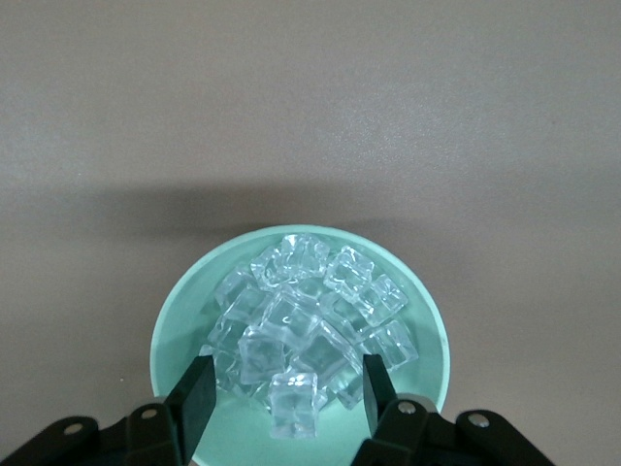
Q: What's the straight-line gap from fingertip to the pale green bowl at 236,439? Round it. Use a full sentence.
A: Measured from the fingertips, the pale green bowl at 236,439 is 2 in away.
Q: Aligning with the ice at 292,395. Lateral correction? Vertical correction? Round it. Use a full sentence.
A: Lining the jaws up with the ice at 292,395 requires a translation of 0 in to the right and 1 in down.
Q: From the camera, how far is the ice at 292,395? Round it. Use a full sentence.
A: The distance from the camera to the ice at 292,395 is 7 in.
